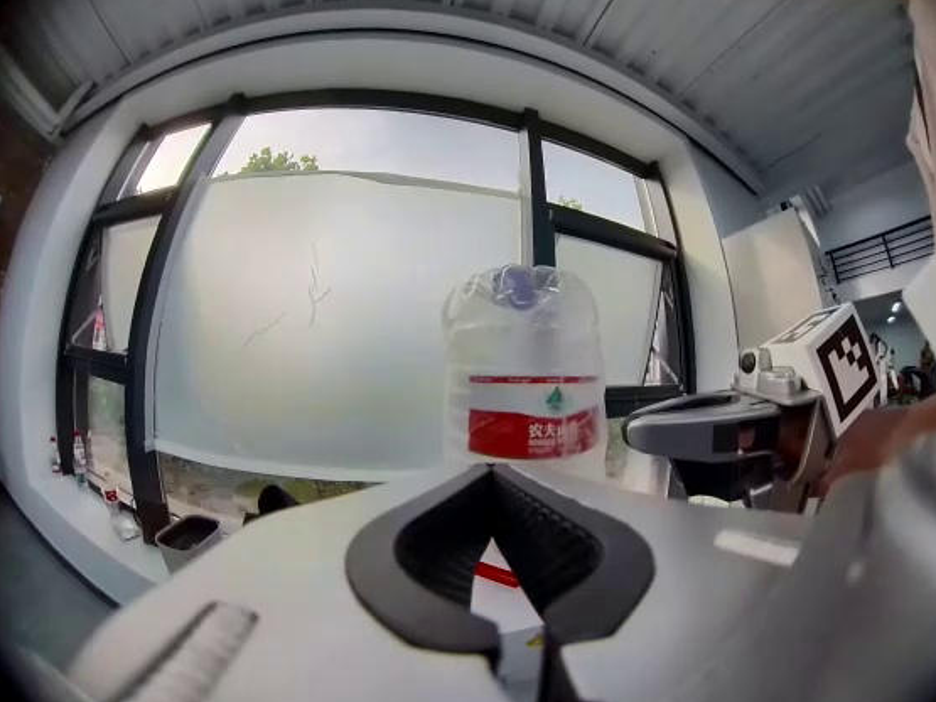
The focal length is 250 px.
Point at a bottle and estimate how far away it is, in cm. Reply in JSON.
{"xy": [525, 388], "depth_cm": 29.5}
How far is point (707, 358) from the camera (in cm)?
111.2
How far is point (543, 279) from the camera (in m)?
0.325
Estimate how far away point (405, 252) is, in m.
0.948
